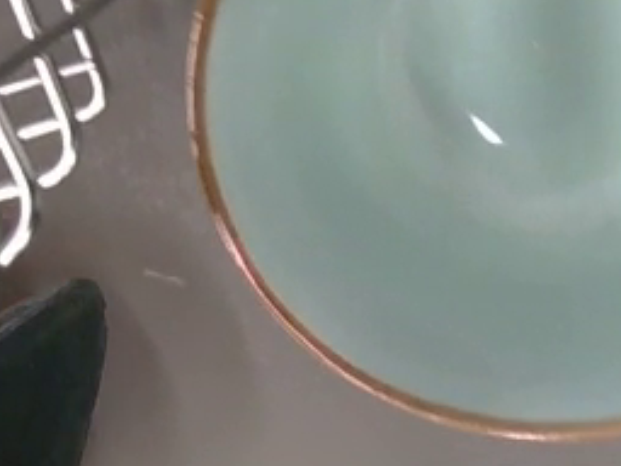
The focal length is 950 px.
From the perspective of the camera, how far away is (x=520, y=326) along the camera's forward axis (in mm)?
185

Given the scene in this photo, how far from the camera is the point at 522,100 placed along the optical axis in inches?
8.10

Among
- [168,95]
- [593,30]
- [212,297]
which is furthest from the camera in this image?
[212,297]

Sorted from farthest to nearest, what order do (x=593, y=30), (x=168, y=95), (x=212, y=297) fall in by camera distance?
(x=212, y=297) > (x=168, y=95) > (x=593, y=30)

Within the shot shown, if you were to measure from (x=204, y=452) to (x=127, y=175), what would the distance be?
0.083 meters

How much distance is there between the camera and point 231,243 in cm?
16.8

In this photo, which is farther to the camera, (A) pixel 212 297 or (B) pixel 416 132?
(A) pixel 212 297

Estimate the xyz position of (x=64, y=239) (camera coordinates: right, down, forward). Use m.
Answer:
(-0.062, 0.001, 0.249)

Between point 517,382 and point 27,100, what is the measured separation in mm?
135

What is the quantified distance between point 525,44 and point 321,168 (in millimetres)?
54

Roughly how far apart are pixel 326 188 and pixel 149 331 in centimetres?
9.1

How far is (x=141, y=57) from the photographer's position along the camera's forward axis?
224 mm

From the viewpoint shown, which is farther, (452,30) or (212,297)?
(212,297)

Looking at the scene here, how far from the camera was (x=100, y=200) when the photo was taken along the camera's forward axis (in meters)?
0.242

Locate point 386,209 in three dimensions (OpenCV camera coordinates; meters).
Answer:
(0.016, -0.005, 0.196)

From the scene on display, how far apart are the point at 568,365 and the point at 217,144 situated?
7.7cm

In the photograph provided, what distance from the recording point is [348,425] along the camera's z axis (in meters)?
0.257

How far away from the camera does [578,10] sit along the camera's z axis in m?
0.195

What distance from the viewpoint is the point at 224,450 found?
10.58 inches

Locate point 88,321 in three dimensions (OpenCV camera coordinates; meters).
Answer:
(-0.033, 0.013, 0.147)

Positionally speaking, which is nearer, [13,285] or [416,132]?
[416,132]

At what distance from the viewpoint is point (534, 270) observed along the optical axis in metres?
0.197

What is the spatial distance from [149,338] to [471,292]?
0.331 feet
